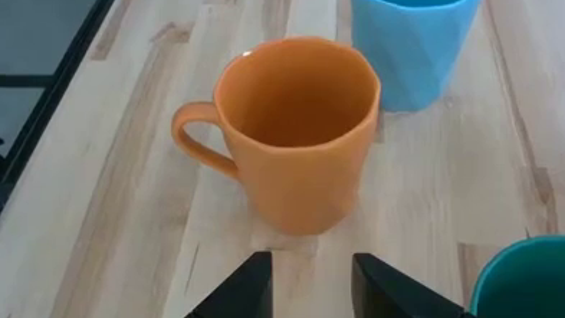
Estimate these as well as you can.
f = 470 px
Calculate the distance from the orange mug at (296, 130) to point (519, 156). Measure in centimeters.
Approx. 16 cm.
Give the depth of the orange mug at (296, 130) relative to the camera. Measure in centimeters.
Approx. 31 cm.
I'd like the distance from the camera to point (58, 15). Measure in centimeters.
Approx. 190 cm.
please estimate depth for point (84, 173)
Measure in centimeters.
Approx. 35 cm.
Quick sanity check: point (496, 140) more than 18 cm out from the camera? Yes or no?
Yes.
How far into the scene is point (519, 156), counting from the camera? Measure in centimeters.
Approx. 33 cm.
